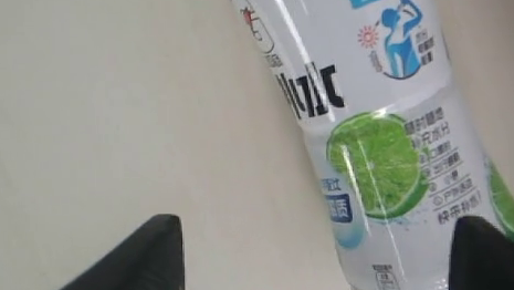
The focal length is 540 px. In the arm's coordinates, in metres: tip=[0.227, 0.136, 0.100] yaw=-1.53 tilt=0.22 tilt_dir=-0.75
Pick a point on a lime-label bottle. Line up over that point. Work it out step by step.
Lime-label bottle: at (373, 136)
Where the gripper would land: (272, 127)
Offset right in the picture ≈ 0.027 m
Offset up in the picture ≈ 0.012 m
Picture right, in the arm's axes = (cos(yaw), sin(yaw)) = (cos(-1.53), sin(-1.53)) = (0.041, -0.999)
Picture up, in the arm's axes = (-sin(yaw), cos(yaw)) = (0.999, 0.041)
Move = offset right × picture right + offset up × picture up = 0.027 × (0.041, -0.999) + 0.012 × (0.999, 0.041) = (0.013, -0.026) m
Target = tip + move = (0.227, 0.136) + (0.013, -0.026) = (0.240, 0.110) m
Length of the move = √(0.013² + (-0.026)²) = 0.029 m
Lined up before the move (within 0.02 m)? 0.029 ≥ 0.02, so no
